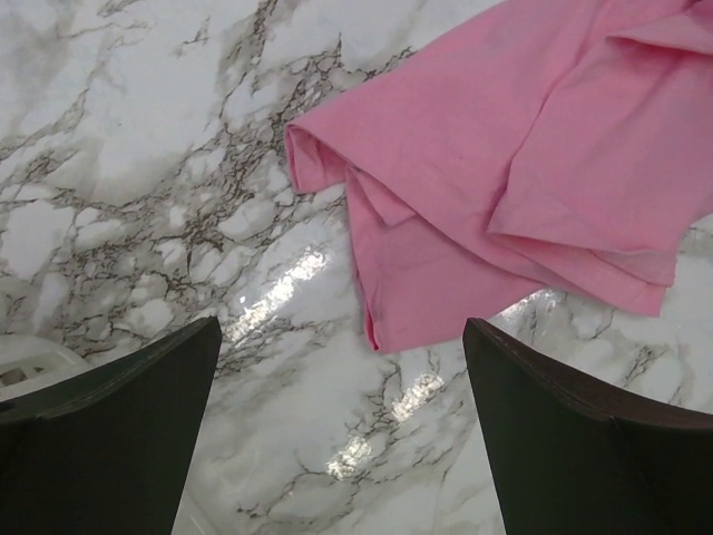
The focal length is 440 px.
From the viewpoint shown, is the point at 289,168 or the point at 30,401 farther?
the point at 289,168

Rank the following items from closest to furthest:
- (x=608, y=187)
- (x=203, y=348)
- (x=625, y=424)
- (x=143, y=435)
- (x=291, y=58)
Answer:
(x=625, y=424), (x=143, y=435), (x=203, y=348), (x=608, y=187), (x=291, y=58)

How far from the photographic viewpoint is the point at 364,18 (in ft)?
0.980

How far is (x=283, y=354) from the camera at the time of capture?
0.978 feet

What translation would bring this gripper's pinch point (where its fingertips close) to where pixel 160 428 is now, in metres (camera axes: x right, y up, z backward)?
(-0.042, -0.019, 0.043)

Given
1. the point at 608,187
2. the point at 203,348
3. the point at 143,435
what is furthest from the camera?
the point at 608,187

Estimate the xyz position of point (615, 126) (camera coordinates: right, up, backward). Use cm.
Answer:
(16.8, 9.6, -28.3)

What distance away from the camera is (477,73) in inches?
10.86

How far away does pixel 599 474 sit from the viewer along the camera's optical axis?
0.220 feet

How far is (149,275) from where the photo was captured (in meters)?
0.296

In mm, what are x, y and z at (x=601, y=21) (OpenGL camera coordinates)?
(165, 171, -294)

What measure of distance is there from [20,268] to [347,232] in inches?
8.81

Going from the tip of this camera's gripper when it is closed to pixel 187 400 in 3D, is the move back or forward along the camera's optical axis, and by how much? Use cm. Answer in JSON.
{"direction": "back", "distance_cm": 2.7}

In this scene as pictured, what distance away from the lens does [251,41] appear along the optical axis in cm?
29.7

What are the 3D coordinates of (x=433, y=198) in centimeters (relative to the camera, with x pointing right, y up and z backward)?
(4.9, 4.9, -28.7)

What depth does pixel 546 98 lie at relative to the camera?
0.282 meters

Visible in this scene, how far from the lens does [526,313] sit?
302 millimetres

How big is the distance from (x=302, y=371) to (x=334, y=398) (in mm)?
29

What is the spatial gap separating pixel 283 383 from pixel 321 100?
7.70 inches

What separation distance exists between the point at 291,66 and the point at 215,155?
80mm

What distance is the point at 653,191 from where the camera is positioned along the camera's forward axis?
275mm

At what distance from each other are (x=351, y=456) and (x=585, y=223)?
0.215m

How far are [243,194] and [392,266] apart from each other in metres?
0.113

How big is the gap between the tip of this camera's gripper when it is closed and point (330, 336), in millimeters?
152

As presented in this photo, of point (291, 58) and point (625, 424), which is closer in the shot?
point (625, 424)

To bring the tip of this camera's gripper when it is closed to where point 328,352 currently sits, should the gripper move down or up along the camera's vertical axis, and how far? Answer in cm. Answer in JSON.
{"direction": "down", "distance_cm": 3.6}

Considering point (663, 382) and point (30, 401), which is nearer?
point (30, 401)
